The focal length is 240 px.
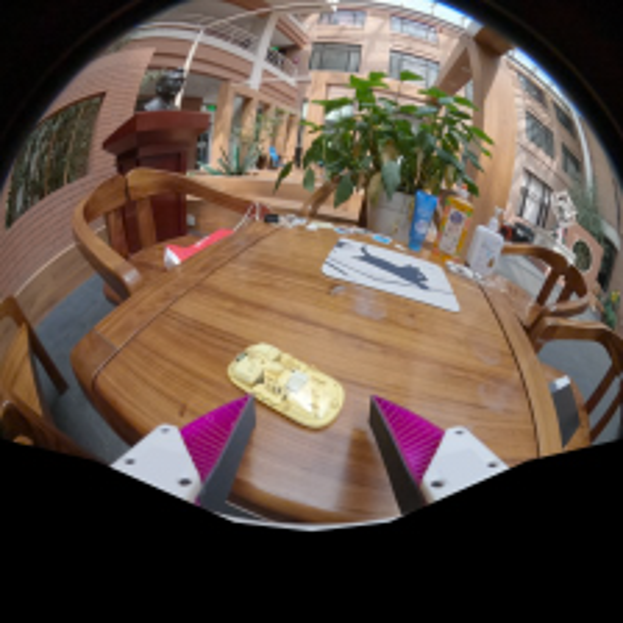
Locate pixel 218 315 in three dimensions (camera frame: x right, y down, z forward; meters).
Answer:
(-0.117, 0.006, 0.289)

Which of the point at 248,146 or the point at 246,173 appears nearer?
the point at 246,173

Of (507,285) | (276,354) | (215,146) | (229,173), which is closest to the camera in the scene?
(276,354)

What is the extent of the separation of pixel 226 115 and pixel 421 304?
237.80 inches

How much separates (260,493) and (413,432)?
11.7 cm

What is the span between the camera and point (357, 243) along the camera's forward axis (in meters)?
0.555

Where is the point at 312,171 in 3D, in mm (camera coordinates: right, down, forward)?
(5, -693, 1067)

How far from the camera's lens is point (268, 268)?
0.402 m

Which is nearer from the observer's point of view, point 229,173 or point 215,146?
point 229,173

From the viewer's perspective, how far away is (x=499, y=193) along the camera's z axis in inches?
44.70

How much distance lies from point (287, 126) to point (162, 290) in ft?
22.719

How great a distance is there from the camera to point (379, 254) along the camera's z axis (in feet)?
1.693

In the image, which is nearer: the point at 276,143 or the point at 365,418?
the point at 365,418

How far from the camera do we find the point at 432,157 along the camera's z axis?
29.39 inches

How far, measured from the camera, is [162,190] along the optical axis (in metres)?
0.832

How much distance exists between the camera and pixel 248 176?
2386 mm

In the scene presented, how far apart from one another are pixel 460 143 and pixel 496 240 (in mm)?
602

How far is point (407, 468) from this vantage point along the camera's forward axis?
7.7cm

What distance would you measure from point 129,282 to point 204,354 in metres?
0.299

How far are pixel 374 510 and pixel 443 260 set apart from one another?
60.6cm

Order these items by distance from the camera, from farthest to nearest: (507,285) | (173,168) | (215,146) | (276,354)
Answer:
(215,146)
(173,168)
(507,285)
(276,354)

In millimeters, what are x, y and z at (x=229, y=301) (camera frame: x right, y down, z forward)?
(-111, -12, 315)

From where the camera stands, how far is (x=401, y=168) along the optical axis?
2.881ft
